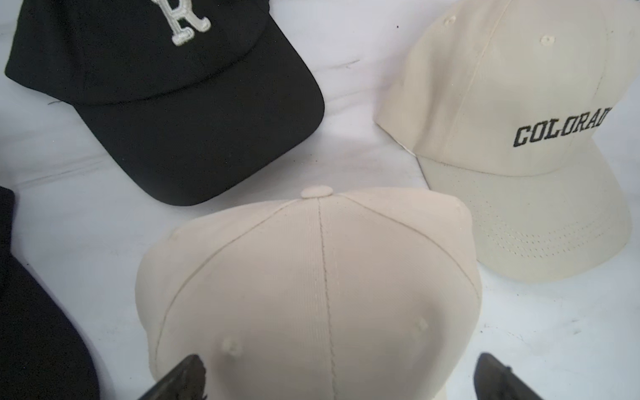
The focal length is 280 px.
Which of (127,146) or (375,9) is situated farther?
(375,9)

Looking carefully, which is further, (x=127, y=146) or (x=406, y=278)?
(x=127, y=146)

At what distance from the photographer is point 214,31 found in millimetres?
209

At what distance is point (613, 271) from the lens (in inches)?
8.38

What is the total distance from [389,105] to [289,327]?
197mm

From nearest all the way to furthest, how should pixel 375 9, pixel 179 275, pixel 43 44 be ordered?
pixel 179 275
pixel 43 44
pixel 375 9

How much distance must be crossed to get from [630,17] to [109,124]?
1.152 ft

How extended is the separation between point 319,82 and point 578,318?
0.28 meters

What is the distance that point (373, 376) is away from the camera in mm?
91

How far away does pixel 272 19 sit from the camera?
0.27 metres

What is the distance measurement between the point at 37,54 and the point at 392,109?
0.873 ft

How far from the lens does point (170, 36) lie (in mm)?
200

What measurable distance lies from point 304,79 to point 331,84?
0.088 feet

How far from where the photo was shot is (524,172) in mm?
206

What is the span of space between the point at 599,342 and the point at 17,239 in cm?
42.2

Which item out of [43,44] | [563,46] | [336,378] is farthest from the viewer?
[43,44]

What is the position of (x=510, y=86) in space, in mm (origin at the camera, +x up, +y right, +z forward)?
(69, 125, 178)

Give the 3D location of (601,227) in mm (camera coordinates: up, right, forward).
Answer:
(-21, 224, 207)

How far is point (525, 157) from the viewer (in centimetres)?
19.7

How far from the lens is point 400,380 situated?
0.304ft

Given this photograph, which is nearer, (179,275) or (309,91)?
(179,275)

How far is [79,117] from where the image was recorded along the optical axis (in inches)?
9.36

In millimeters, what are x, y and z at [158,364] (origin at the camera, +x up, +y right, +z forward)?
(-58, -60, 109)
